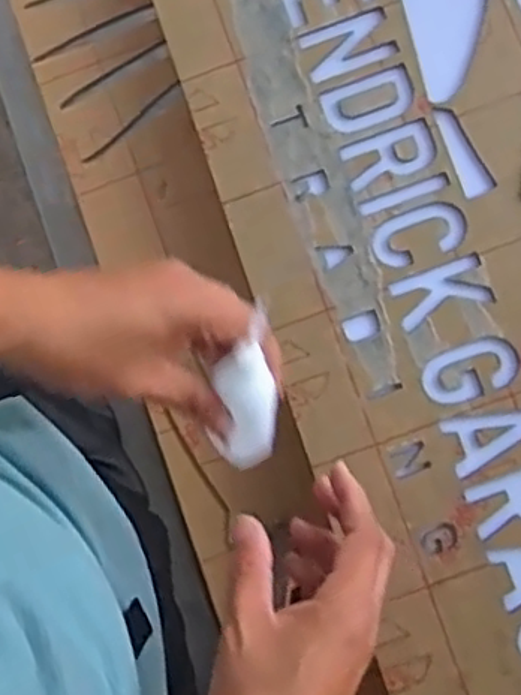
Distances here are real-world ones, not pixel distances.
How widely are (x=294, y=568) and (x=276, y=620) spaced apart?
75 mm

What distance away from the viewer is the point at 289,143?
60.3cm

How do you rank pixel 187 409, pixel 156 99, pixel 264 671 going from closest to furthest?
pixel 264 671 → pixel 187 409 → pixel 156 99

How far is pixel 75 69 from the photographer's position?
2.253 feet

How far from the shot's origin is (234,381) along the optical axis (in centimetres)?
46.3

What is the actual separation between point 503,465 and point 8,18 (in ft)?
1.745

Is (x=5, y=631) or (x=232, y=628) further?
(x=232, y=628)

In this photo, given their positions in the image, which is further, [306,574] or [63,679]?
[306,574]

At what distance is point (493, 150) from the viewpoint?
1.917 ft

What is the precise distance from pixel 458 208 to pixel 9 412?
0.332m

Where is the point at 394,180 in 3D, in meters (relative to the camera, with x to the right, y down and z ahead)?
(0.097, -0.120, 0.594)

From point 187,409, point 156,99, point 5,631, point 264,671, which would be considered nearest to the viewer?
point 5,631

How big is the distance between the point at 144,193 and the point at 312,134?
0.497ft

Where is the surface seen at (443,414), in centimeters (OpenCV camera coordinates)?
(12.7, 4.6, 58.1)

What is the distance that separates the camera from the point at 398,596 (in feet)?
1.892

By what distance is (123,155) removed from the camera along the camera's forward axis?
2.213 feet

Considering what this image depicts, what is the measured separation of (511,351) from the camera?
575 mm

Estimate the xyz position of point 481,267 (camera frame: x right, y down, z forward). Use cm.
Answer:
(15.6, -5.6, 58.2)

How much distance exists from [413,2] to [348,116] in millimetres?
100

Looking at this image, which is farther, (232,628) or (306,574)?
(306,574)

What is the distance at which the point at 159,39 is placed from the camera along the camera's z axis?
67.5cm

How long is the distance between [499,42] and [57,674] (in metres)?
0.491

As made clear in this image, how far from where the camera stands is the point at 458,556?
0.574 m
